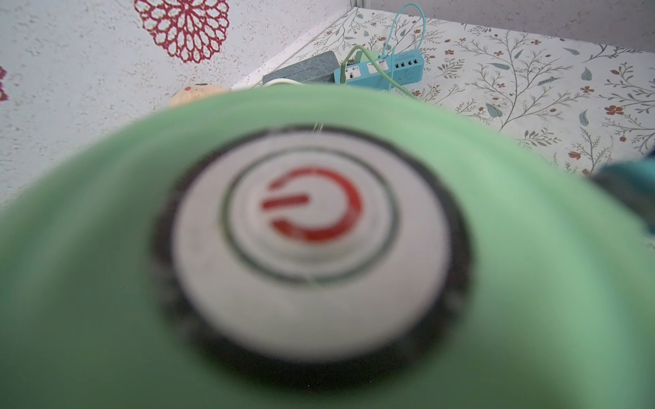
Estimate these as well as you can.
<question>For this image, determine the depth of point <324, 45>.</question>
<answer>About 21.1 inches from the camera.</answer>
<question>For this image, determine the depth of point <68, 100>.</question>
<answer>About 14.1 inches from the camera.</answer>
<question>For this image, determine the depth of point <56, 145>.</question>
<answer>About 14.6 inches from the camera.</answer>
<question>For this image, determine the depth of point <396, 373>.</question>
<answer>About 4.5 inches from the camera.</answer>
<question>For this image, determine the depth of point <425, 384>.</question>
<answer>About 2.8 inches from the camera.</answer>
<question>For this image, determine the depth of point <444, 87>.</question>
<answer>About 15.2 inches from the camera.</answer>
